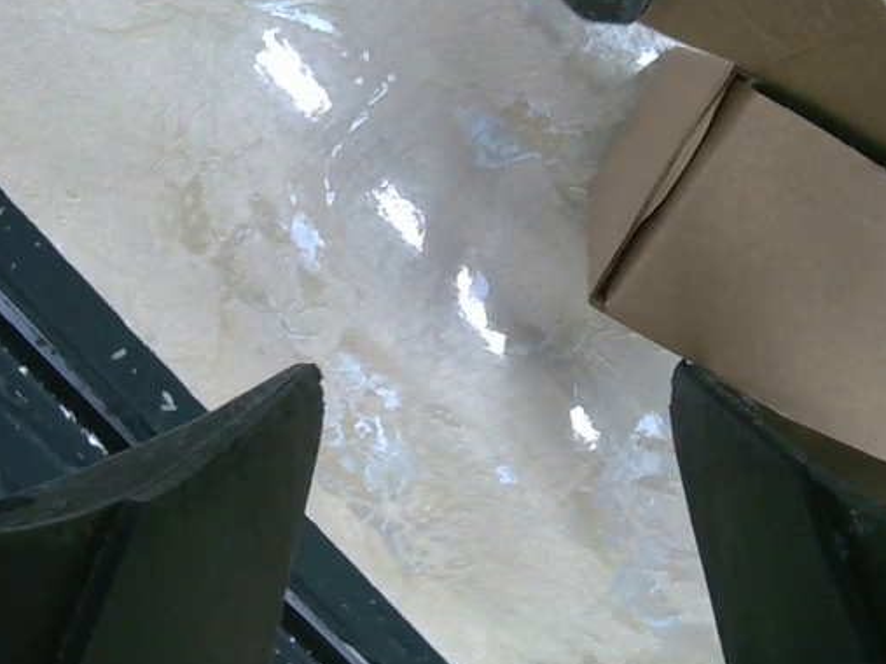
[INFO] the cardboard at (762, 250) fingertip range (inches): 2.4
